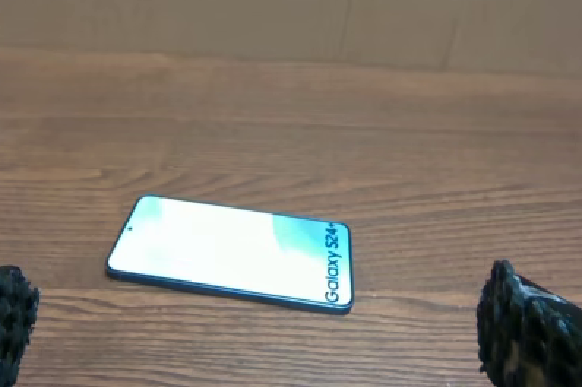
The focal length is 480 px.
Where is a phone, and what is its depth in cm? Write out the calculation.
Pixel: (195, 247)
Endpoints: (119, 235), (351, 270)
Apparent size = √((351 − 119)² + (270 − 235)²) = 235 px
Actual size ≈ 15.7 cm
Distance = focal length × actual size ÷ apparent size = 480 × 15.7 ÷ 235 = 32.1 cm
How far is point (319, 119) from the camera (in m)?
0.500
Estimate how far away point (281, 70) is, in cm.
60.1
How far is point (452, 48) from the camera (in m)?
0.637
